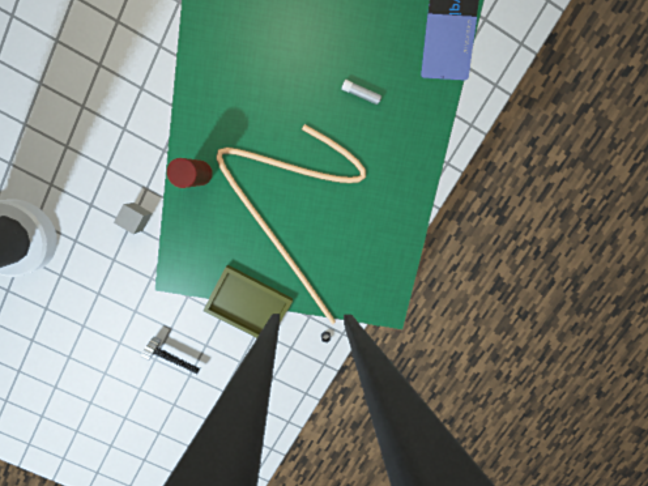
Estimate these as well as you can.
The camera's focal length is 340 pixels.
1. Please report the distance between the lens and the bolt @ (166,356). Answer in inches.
16.5 in
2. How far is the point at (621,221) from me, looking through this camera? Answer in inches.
47.6 in
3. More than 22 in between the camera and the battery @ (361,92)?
nope
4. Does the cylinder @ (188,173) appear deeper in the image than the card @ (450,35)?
nope
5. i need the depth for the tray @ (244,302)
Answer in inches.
16.8 in
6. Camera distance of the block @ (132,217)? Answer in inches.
14.8 in
